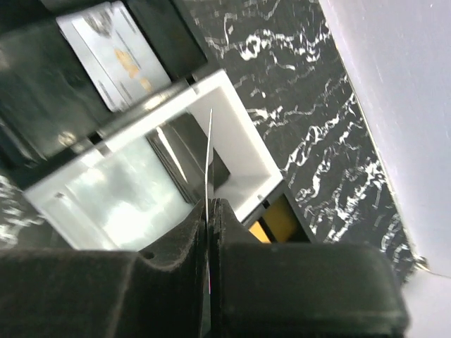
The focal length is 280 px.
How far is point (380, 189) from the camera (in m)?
0.523
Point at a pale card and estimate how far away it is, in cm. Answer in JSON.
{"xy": [112, 53], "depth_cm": 25.9}
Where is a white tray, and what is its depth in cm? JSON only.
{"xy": [243, 137], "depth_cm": 26.3}
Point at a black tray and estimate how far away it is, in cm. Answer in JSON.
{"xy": [42, 105], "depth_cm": 23.2}
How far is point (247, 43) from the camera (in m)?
0.359
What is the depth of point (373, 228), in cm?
50.6
